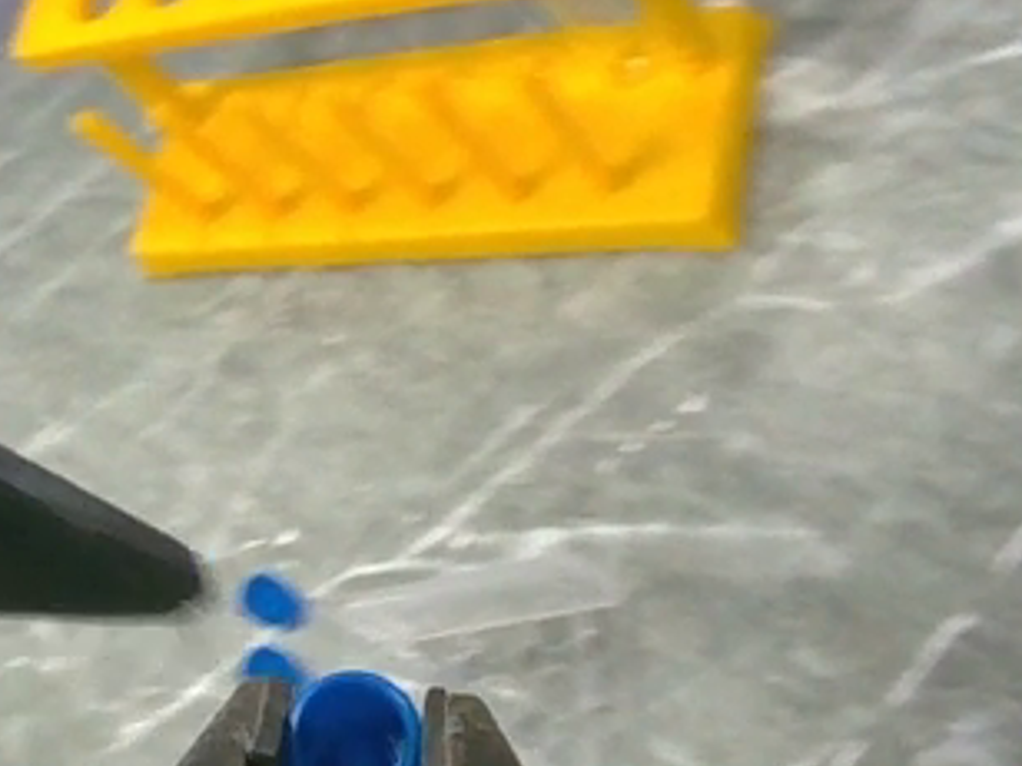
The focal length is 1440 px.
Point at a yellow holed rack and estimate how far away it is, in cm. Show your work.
Pixel: (542, 144)
Opposite edges: (105, 68), (764, 35)
Span in the image = √((764 - 105)² + (68 - 35)²) = 660 px
True span ≈ 22.5 cm
Distance = focal length × true span / span in the image = 1440 × 22.5 / 660 = 49.1 cm
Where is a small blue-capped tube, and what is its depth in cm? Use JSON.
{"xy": [356, 714], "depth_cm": 13.5}
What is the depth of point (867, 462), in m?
0.392
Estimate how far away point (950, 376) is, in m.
0.387
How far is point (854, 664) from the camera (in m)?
0.378
